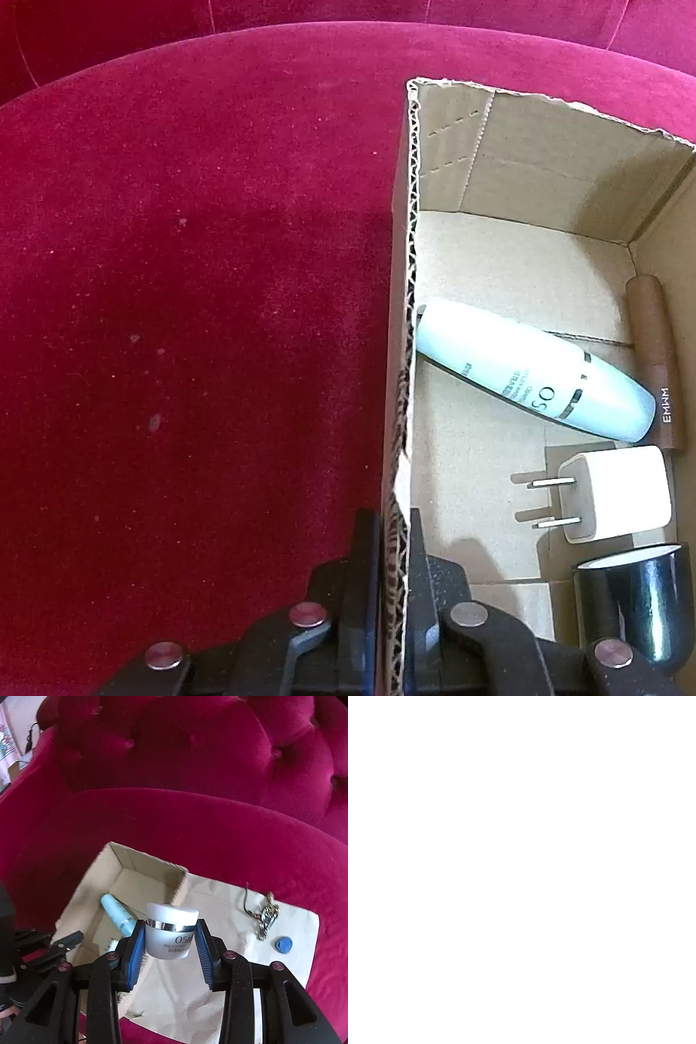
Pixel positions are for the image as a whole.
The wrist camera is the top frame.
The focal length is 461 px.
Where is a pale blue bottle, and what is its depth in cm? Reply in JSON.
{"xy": [535, 380], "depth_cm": 13.7}
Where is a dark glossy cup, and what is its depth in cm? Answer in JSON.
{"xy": [640, 606], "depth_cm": 10.3}
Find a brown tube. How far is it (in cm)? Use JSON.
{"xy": [655, 357], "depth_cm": 14.7}
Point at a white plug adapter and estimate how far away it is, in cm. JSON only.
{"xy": [613, 505], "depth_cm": 12.1}
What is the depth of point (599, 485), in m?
0.124
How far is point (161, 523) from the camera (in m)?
0.132
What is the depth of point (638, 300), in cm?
15.7
